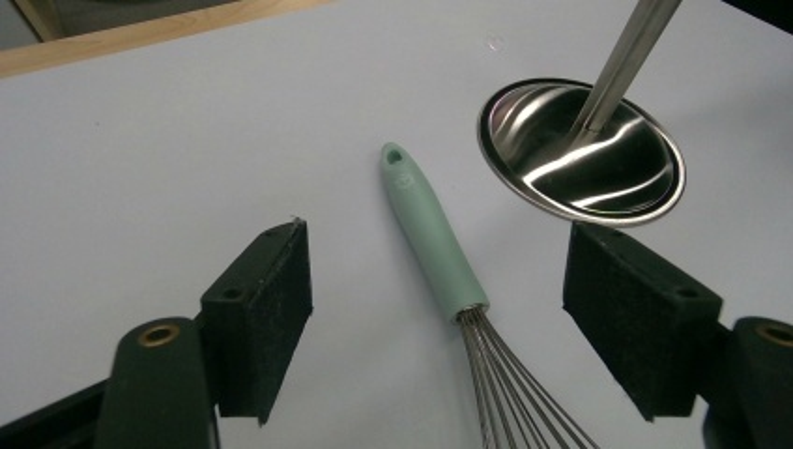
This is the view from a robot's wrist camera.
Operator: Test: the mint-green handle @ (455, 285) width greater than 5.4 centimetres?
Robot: no
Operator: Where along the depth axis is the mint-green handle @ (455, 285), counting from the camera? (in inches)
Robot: Roughly 7.5 inches from the viewpoint.
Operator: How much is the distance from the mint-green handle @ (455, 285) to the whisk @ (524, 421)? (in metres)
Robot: About 0.068 metres apart.
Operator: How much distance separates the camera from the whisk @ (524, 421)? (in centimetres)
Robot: The depth is 18.2 centimetres.
